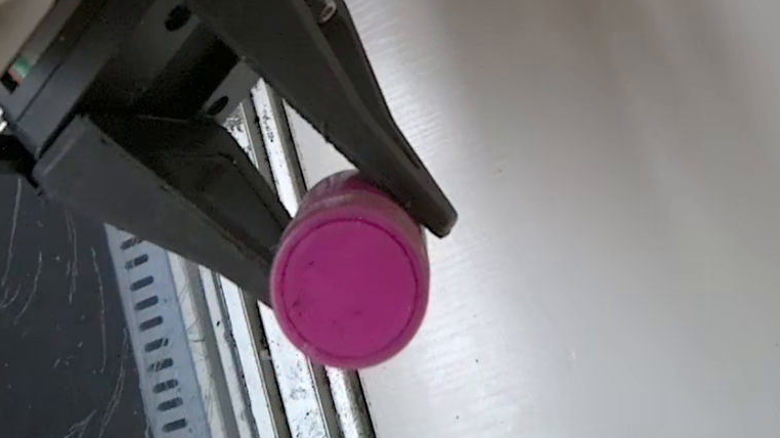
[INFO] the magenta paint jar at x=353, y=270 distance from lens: 14.0 cm
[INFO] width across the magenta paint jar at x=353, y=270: 3.3 cm
